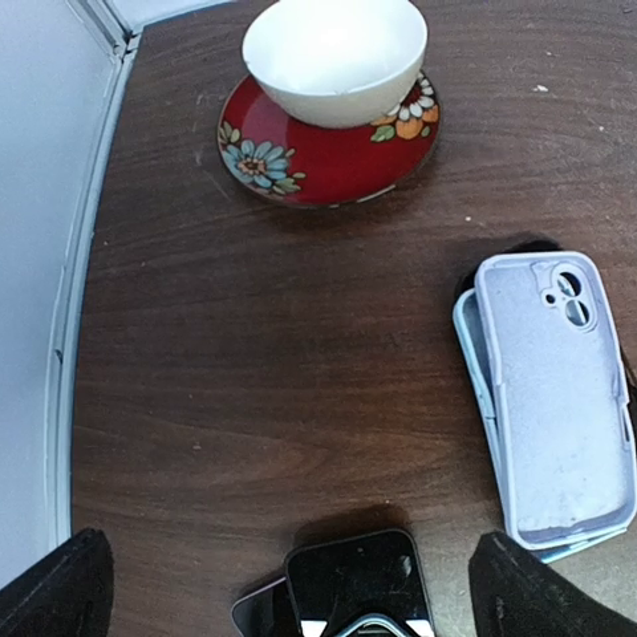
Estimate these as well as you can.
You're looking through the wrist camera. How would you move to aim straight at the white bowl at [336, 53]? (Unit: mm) Right 31 mm, up 155 mm.
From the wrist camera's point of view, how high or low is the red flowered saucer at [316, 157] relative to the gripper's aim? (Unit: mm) Up 76 mm.
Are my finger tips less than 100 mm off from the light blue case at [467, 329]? No.
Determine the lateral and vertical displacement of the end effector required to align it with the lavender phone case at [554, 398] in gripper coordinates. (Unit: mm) Right 139 mm, down 31 mm.
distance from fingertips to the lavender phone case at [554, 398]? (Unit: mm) 182 mm.
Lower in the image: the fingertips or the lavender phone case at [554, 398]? The fingertips.
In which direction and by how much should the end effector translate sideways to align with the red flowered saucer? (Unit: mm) Right 16 mm.
